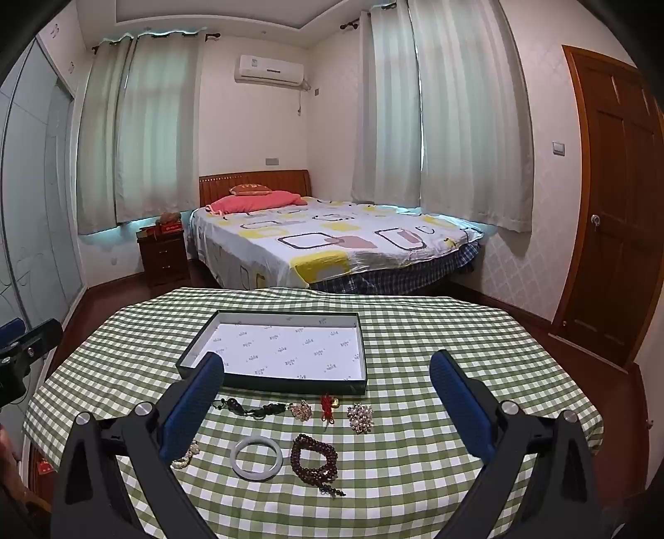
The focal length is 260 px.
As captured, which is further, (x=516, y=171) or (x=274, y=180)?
(x=274, y=180)

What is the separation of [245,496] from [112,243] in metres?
2.711

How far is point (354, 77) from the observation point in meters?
1.994

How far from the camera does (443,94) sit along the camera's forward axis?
1.327 metres

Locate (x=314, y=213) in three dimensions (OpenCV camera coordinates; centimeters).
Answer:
(-7.3, -53.2, 185.6)

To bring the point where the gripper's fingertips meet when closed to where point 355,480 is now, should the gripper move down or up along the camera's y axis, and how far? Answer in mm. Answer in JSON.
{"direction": "down", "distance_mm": 200}

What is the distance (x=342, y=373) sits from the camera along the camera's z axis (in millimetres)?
423

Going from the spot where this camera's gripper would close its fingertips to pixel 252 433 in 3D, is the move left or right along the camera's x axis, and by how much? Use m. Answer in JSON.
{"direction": "left", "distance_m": 0.103}

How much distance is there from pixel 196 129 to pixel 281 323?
7.992 ft

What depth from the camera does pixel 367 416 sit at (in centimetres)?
32.9

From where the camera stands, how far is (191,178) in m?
2.126

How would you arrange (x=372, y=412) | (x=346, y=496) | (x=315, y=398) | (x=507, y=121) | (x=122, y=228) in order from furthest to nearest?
(x=122, y=228)
(x=507, y=121)
(x=315, y=398)
(x=372, y=412)
(x=346, y=496)

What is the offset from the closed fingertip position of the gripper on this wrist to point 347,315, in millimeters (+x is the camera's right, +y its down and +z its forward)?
(50, 32, 425)

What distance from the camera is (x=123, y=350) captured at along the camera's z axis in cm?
44.2

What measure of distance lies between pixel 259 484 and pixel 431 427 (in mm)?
248

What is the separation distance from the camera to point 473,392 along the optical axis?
0.076 meters

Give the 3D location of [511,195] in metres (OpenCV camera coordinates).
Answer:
(1.174, -0.560, 1.212)

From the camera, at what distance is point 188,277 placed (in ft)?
7.151

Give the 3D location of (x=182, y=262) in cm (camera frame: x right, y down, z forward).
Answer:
(-132.6, -20.7, 211.0)

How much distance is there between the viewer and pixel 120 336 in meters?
0.493

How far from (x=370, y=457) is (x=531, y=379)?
1.177ft

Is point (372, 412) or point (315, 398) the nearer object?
point (372, 412)

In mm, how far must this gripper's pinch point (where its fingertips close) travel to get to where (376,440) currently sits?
252

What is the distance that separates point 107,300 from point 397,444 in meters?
2.565

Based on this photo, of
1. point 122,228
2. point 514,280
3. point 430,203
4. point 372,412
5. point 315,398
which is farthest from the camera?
point 122,228

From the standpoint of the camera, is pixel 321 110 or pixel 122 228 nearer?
pixel 122 228

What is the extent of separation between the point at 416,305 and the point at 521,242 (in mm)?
1278
